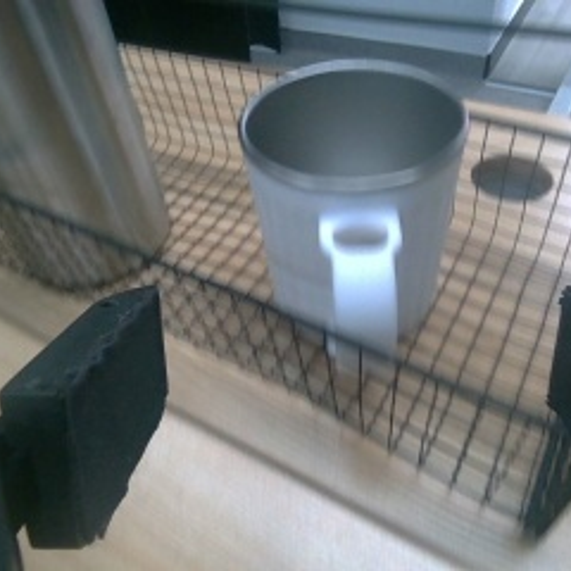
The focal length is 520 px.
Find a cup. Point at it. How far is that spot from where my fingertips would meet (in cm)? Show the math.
Where the fingertips would meet: at (354, 315), depth ~ 11.2 cm
Cup: at (353, 129), depth ~ 24.1 cm
Forward = object depth - fingertip depth = 24.1 - 11.2 = 12.9 cm
Right of the fingertips ~ 1.0 cm
Down from the fingertips ~ -7.9 cm
Straight-line distance = sqrt(forward**2 + right**2 + down**2) = sqrt(12.9**2 + 1.0**2 + (-7.9)**2) = 15.2 cm
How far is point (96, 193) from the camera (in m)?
0.256
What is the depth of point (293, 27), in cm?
186.3
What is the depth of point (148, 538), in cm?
19.8
